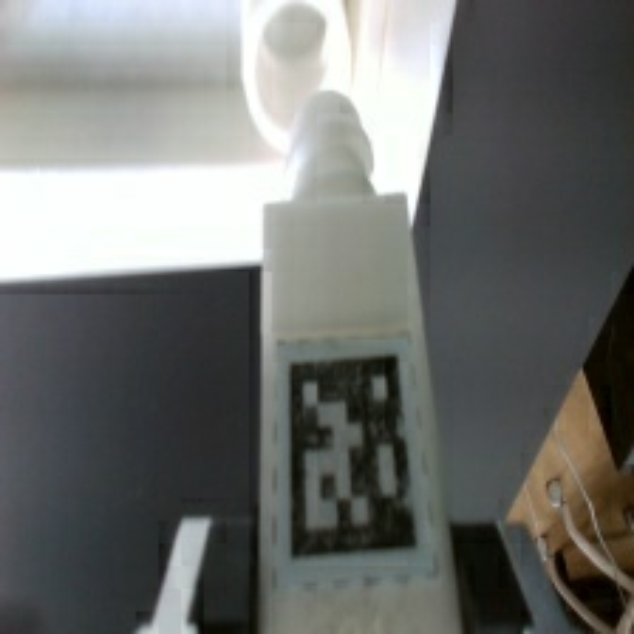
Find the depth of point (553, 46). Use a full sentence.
Point (553, 46) is at a depth of 177 millimeters.
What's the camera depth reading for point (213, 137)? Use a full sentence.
The depth of point (213, 137) is 151 millimeters.
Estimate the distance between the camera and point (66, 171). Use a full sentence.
The scene depth at point (66, 171) is 141 millimeters.
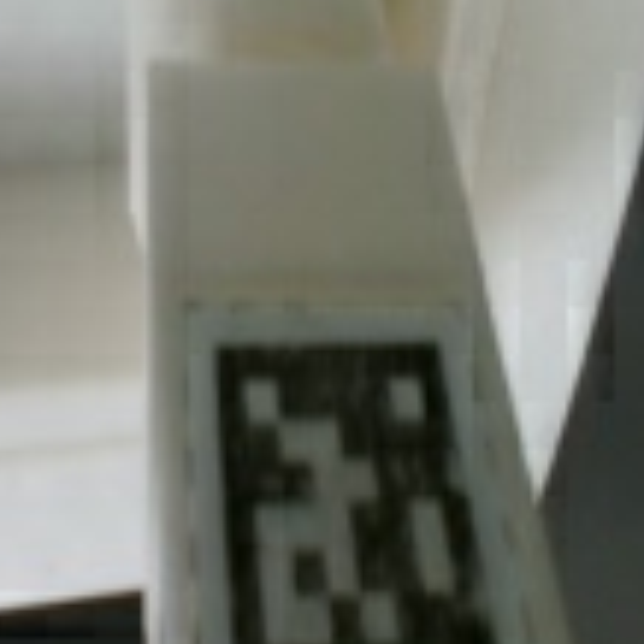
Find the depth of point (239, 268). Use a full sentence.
Point (239, 268) is at a depth of 85 millimeters.
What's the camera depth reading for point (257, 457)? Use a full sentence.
The depth of point (257, 457) is 76 millimeters.
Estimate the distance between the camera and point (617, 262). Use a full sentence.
The scene depth at point (617, 262) is 171 millimeters.
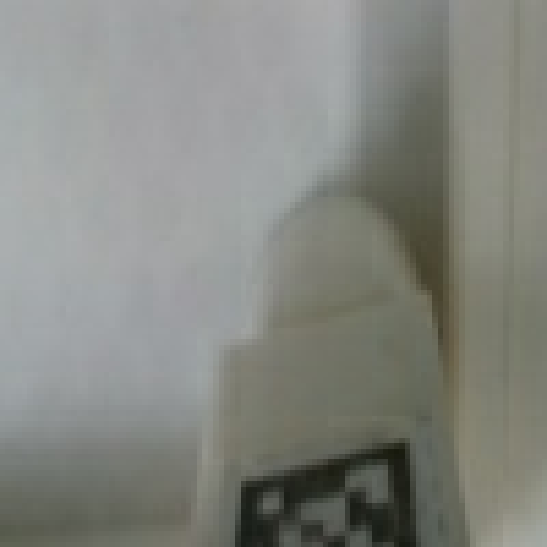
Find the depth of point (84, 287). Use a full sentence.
Point (84, 287) is at a depth of 155 millimeters.
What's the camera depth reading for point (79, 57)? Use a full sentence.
The depth of point (79, 57) is 147 millimeters.
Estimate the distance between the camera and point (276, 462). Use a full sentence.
The scene depth at point (276, 462) is 102 millimeters.
